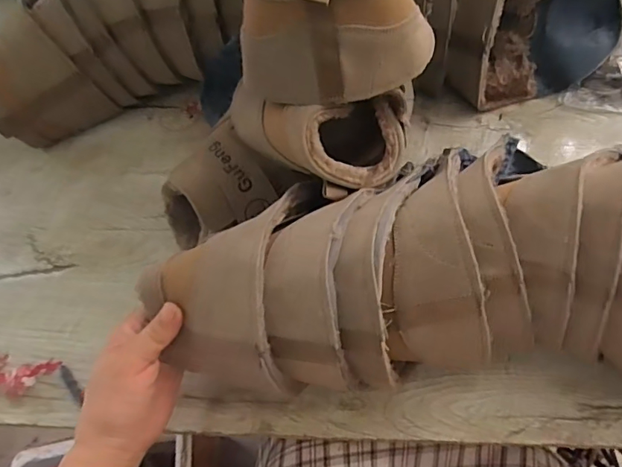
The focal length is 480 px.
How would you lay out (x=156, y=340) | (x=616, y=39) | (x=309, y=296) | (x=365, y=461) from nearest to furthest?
(x=309, y=296)
(x=156, y=340)
(x=365, y=461)
(x=616, y=39)

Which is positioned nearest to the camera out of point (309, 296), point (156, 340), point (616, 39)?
point (309, 296)

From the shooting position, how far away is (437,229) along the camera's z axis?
343 mm

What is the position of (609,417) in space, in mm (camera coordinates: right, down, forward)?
(258, 158, 403)

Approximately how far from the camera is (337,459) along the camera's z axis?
0.44 meters

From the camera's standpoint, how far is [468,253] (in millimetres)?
338

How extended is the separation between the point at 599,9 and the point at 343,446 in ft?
1.92

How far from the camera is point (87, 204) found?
595 millimetres

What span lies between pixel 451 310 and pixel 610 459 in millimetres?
739

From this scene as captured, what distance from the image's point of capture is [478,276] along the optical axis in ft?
1.11

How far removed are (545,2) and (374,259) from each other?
1.428 feet

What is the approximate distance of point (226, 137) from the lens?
0.47 meters

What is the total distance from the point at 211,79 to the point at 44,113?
0.19 meters

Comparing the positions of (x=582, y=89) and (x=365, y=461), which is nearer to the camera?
(x=365, y=461)

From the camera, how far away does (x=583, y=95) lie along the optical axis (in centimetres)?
55.4

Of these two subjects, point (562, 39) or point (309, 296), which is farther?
point (562, 39)

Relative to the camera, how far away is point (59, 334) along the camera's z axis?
0.53 m

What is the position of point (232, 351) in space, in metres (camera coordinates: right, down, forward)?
(-0.053, 0.082, 0.376)

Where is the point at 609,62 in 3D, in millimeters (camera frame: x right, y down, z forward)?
(375, -213, 533)

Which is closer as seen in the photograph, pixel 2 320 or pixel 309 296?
pixel 309 296

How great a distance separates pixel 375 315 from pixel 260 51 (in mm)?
216

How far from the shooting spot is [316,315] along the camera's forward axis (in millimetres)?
350

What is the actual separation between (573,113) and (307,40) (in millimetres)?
396
